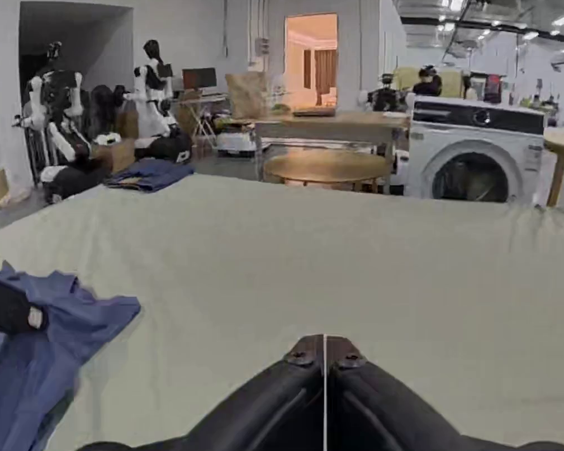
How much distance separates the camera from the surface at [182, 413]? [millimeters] 307 mm
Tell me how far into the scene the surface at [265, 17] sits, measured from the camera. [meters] 5.53 m
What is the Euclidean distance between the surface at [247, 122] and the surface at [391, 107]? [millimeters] 1473 mm
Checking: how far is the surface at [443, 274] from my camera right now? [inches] 20 in
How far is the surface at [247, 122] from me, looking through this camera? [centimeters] 150 cm
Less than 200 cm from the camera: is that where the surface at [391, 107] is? No
